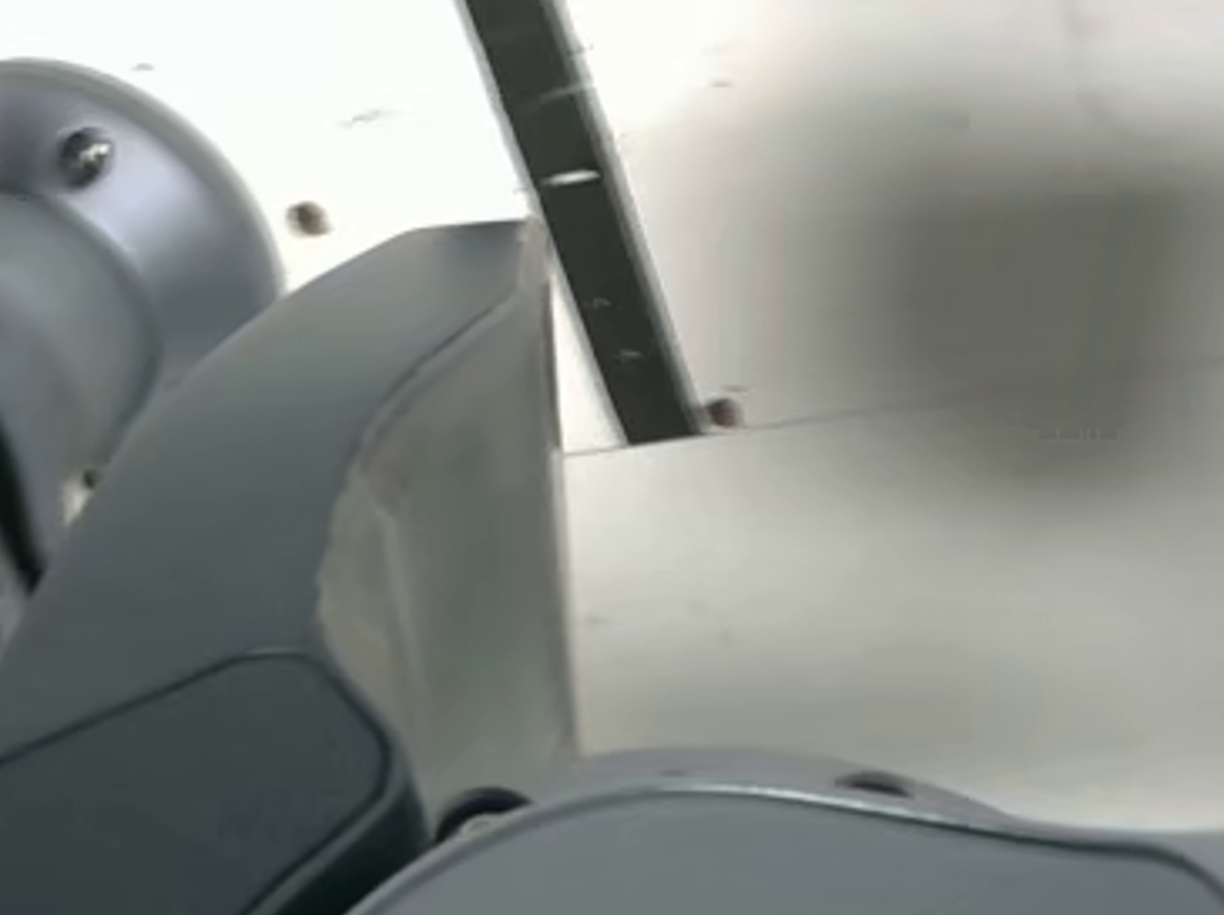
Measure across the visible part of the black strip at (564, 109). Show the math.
Physical size: about 1.9 cm
Edges: (510, 129), (595, 99)
Size in the image = sqrt((595 - 510)^2 + (129 - 99)^2) = 90 px
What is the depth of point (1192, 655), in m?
0.31
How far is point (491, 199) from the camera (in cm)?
28.4
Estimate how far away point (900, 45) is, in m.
0.25
